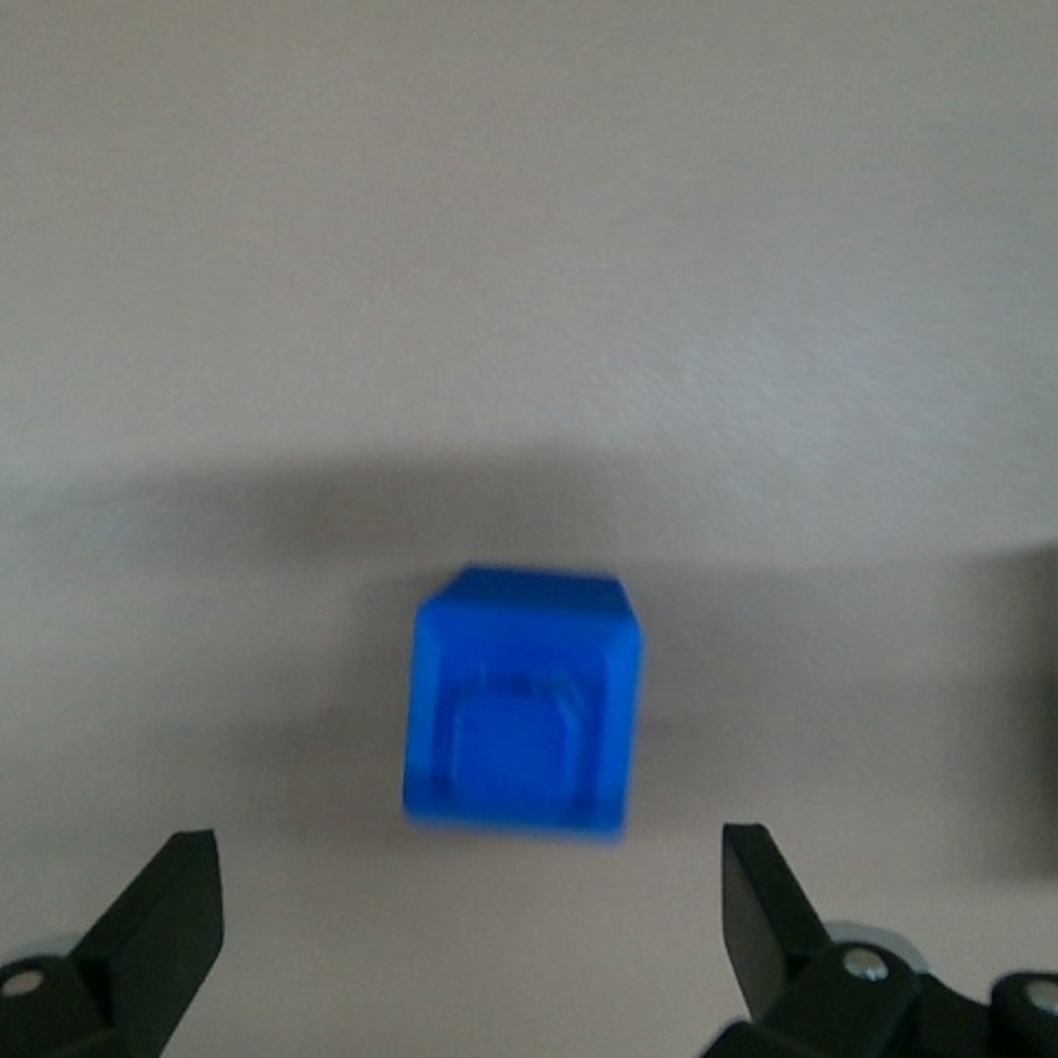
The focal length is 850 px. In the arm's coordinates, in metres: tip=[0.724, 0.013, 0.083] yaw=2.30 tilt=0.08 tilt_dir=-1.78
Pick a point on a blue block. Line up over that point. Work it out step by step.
Blue block: at (525, 682)
Going straight down, the gripper lands at: (487, 794)
Gap right in the image: about 0.009 m
Gap up in the image: about 0.022 m
Image right, in the arm's axes = (cos(yaw), sin(yaw)) = (cos(2.30), sin(2.30)) = (-0.666, 0.746)
Image up, in the arm's axes = (-sin(yaw), cos(yaw)) = (-0.746, -0.666)
Move = gap right * image right + gap up * image up = 0.009 * (-0.666, 0.746) + 0.022 * (-0.746, -0.666) = (-0.022, -0.008) m
Goal = tip + move = (0.724, 0.013) + (-0.022, -0.008) = (0.702, 0.005) m
Length of the move = sqrt((-0.022)^2 + (-0.008)^2) = 0.023 m
Lined up before the move (within 0.02 m)? 0.023 >= 0.02, so no
